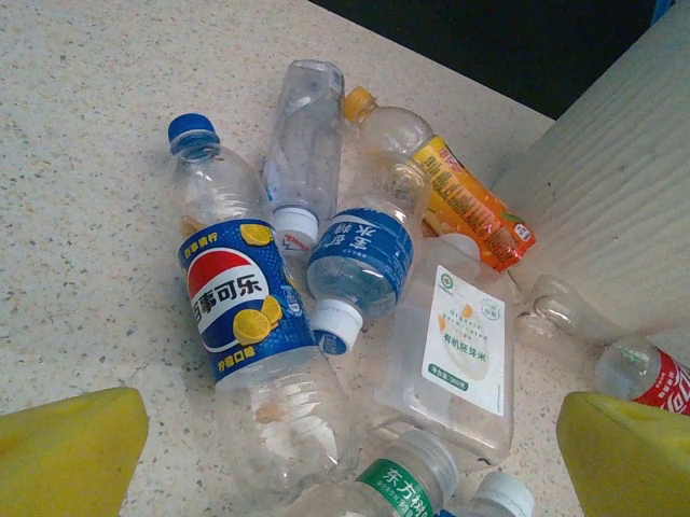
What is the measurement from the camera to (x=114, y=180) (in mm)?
269

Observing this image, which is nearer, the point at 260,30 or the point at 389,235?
the point at 389,235

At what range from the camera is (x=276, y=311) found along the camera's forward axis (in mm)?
208

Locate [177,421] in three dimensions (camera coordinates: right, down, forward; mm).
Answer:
(-87, 85, 217)

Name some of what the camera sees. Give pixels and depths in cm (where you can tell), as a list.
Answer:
- blue-labelled bottle (361, 259): 25.1 cm
- bare clear bottle (304, 140)
- green-labelled bottle (399, 485): 20.4 cm
- orange-labelled bottle (469, 205): 34.9 cm
- Pepsi bottle (232, 296): 20.6 cm
- white label (458, 345): 26.3 cm

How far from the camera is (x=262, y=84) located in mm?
385

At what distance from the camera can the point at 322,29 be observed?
48.6 centimetres

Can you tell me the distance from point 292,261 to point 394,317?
77 mm

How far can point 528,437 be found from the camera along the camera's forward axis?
1.046 ft

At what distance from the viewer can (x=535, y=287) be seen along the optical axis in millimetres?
386

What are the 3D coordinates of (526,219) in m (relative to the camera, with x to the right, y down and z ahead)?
(0.166, -0.035, 0.382)

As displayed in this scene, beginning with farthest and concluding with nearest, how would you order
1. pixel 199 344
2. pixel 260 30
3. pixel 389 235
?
pixel 260 30
pixel 389 235
pixel 199 344

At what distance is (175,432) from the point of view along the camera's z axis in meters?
0.21

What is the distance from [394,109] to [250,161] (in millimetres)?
134

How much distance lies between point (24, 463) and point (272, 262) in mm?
163

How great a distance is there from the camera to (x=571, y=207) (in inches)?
13.50

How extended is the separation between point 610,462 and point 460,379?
17.8cm

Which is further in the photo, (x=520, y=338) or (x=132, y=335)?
(x=520, y=338)
